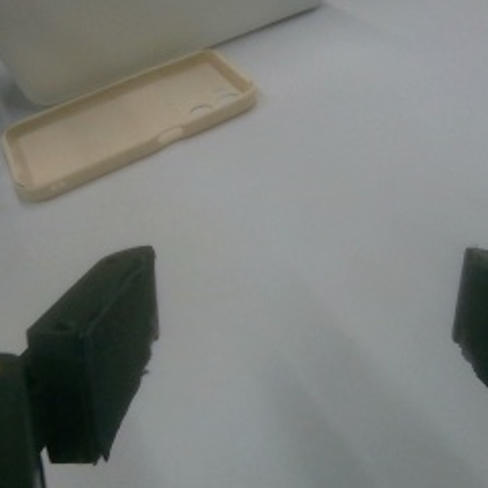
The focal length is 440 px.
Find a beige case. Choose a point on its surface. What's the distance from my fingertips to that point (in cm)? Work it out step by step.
Where the fingertips would meet: at (300, 269), depth ≈ 11.2 cm
Beige case: at (108, 127), depth ≈ 30.3 cm
Forward = object depth − fingertip depth = 30.3 − 11.2 = 19.1 cm
Right of the fingertips ≈ -11.7 cm
Down from the fingertips ≈ -8.7 cm
Total distance = √(forward² + right² + down²) = √(19.1² + (-11.7)² + (-8.7)²) = 24.0 cm
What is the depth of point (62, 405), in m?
0.067
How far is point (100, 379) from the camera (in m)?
0.070
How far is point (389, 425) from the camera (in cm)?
16.8
